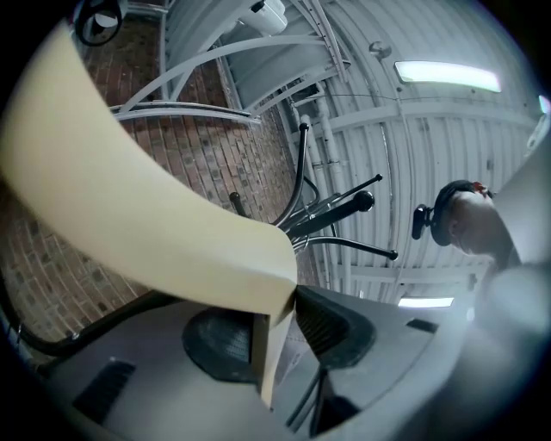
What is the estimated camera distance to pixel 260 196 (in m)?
0.895

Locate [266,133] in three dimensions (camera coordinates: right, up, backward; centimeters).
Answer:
(-9.1, 74.2, -97.2)

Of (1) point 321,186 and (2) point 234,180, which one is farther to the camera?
(1) point 321,186

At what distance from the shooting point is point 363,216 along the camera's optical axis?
4.913 ft

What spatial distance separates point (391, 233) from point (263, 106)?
6.291ft

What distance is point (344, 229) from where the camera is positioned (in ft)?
4.239

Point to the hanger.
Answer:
(147,216)

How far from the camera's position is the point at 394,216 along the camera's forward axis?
126.7cm

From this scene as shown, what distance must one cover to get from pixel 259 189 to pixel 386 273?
1983mm

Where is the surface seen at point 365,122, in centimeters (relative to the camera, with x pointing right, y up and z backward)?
(89.0, 100.4, -97.4)

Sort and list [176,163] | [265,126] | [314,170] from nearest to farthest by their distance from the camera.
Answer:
[176,163] → [265,126] → [314,170]

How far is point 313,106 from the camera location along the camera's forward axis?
105.4 cm

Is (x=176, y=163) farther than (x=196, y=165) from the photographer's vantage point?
No

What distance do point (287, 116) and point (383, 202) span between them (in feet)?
4.963

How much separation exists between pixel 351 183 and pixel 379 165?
1.257ft

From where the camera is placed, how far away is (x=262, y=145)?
0.925 meters

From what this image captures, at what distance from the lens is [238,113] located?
2.037 feet

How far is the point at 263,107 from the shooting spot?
612 millimetres
